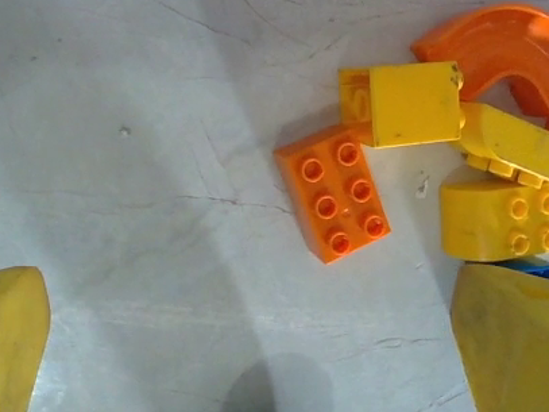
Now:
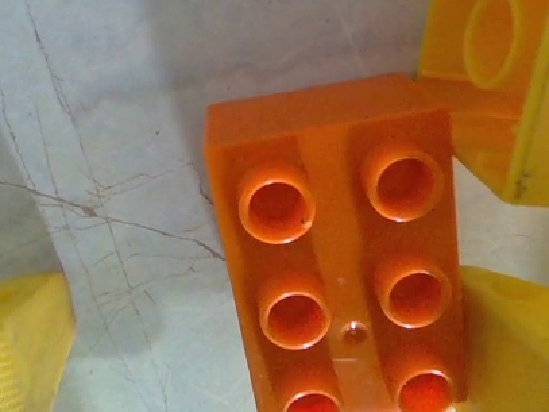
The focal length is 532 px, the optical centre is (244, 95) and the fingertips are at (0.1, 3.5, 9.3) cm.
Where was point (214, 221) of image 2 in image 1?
[283, 193]
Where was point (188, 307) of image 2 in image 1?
[276, 238]
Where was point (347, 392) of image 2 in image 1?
[349, 235]
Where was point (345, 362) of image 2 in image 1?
[346, 223]
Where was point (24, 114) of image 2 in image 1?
[205, 167]
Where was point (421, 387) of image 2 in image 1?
[373, 223]
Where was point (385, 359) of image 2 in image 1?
[358, 218]
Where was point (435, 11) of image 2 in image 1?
[342, 100]
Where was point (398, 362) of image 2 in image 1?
[362, 216]
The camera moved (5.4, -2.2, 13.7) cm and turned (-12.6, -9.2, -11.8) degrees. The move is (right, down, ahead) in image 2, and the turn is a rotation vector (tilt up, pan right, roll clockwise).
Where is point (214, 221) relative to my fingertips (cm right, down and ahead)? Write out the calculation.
Match in image 1: (283, 193)
Lens distortion: small
Corrected for the turn = (283, 193) rotated by (12.6, 9.2, 11.8) degrees = (360, 91)
Disparity in x = 360 - 214 = 146 px
Pixels from centre = 360 - 244 = 116 px
Depth = (focal length * move right - pixels from centre * move ahead) / disparity = (532 * 5.4 - 116 * 13.7) / 146 = (2872.8 - 1589.2) / 146 = 1283.6 / 146 = 8.8 cm
Right of the camera = (x - centre x) * depth / focal length = (214 - 244) * 8.8 / 532 = -0.5 cm
Down from the camera = (y - centre y) * depth / focal length = (221 - 95) * 8.8 / 532 = 2.1 cm
Offset = (right, down, depth) - fingertips = (-0.5, 2.1, 8.8) - (0.1, 3.5, 9.3) = (-0.6, -1.4, -0.5) cm
Between the fingers? maybe
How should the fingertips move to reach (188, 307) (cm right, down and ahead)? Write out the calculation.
Match in image 1: (276, 238)
Lens distortion: small
Corrected for the turn = (276, 238) rotated by (12.6, 9.2, 11.8) degrees = (343, 132)
Disparity in y = 132 - 307 = -175 px
Pixels from centre = 132 - 95 = 37 px
Depth = (focal length * move down - pixels from centre * move ahead) / disparity = (532 * (-2.2) - 37 * 13.7) / (-175) = (-1170.4 - 506.9) / (-175) = -1677.3 / (-175) = 9.6 cm
Right of the camera = (x - centre x) * depth / focal length = (188 - 244) * 9.6 / 532 = -1.0 cm
Down from the camera = (y - centre y) * depth / focal length = (307 - 95) * 9.6 / 532 = 3.8 cm
Offset = (right, down, depth) - fingertips = (-1.0, 3.8, 9.6) - (0.1, 3.5, 9.3) = (-1.1, 0.3, 0.3) cm
Between the fingers? yes
